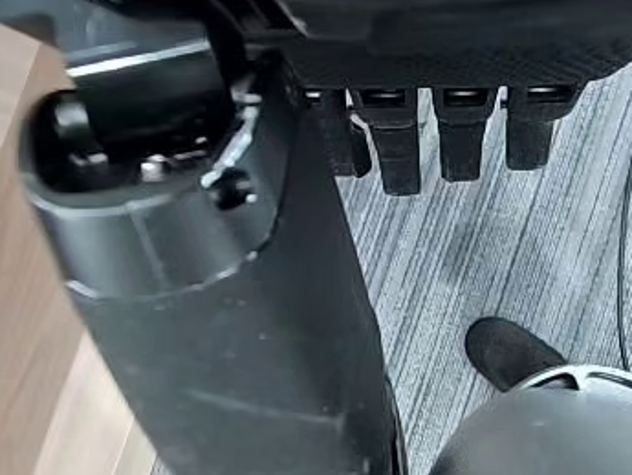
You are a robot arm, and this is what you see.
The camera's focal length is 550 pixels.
In this picture, how far from the camera is the spot at column 184, row 411? 0.078m
Depth ordering question: the spot at column 231, row 371 in front of the spot at column 523, row 209 relative to the camera? Return a boolean. true
From this vantage point, how far off is the spot at column 244, row 211? 0.063m
Now find how far the spot at column 118, row 11 is from the spot at column 244, row 211. 0.025m
Please compute the straight-line distance between the spot at column 497, row 288 and the spot at column 184, row 411. 0.506m
Camera-wise, the spot at column 497, row 288 or the spot at column 118, row 11, which is closer? the spot at column 118, row 11
